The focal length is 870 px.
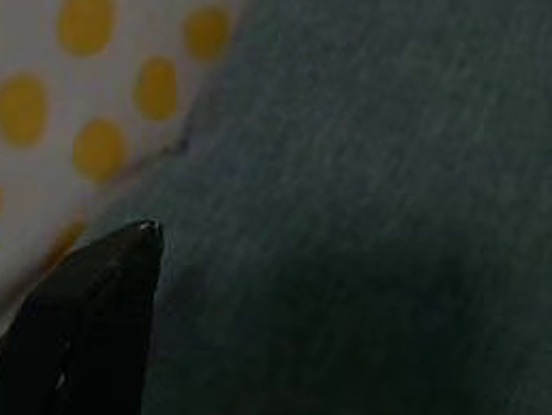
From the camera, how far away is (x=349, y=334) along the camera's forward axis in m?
0.14

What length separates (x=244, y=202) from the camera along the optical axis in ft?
0.51

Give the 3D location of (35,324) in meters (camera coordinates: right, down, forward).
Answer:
(-0.024, 0.011, 0.089)

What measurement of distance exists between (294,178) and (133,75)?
0.06 metres

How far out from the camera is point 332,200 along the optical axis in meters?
0.15

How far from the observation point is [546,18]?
16.7 cm

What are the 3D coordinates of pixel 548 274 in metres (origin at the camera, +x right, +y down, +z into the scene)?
(0.047, 0.012, 0.147)

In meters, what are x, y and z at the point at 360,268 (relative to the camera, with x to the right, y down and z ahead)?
(0.015, 0.010, 0.149)

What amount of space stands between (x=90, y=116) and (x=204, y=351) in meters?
0.07

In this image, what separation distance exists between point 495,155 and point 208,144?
0.176ft

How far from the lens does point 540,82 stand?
161mm

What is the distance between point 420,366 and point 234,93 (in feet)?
0.21

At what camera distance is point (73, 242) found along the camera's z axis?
182 millimetres

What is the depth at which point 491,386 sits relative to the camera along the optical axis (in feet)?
0.46

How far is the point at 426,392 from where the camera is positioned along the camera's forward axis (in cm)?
14.2

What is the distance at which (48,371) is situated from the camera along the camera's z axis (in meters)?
0.08

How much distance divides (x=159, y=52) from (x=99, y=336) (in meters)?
0.12
